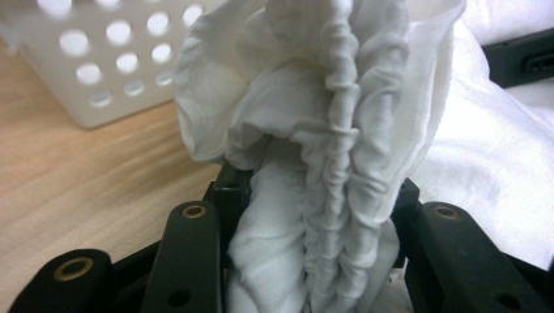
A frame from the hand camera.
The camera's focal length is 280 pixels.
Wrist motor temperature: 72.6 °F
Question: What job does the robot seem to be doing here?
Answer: Handling laundry

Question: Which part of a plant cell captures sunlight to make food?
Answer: The chloroplast

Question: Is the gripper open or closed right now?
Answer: It looks closed around what is between its fingers.

Question: What is the depth value of the cloth at (327,170)? Report lengths in centimetres.
Answer: 6.6 cm

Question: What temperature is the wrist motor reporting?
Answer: The wrist motor is reporting 72.6 °F.

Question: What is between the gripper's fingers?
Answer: Gathered white fabric

Question: closer one? the surface at (365,99) / the surface at (30,115)
Answer: the surface at (365,99)

